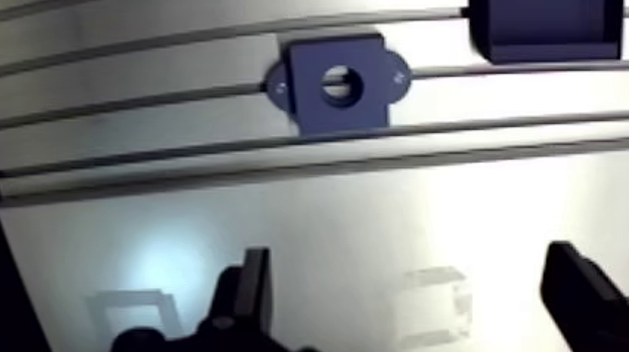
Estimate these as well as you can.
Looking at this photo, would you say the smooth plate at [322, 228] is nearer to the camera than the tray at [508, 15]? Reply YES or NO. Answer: NO
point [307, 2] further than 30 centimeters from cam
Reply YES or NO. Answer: YES
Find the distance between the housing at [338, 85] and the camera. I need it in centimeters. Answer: It's 46.7 centimeters away.
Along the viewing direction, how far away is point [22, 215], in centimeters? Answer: Point [22, 215] sits about 50.0 centimeters away.
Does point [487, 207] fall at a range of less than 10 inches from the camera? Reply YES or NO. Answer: NO
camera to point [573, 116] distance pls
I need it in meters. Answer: About 0.489 meters.
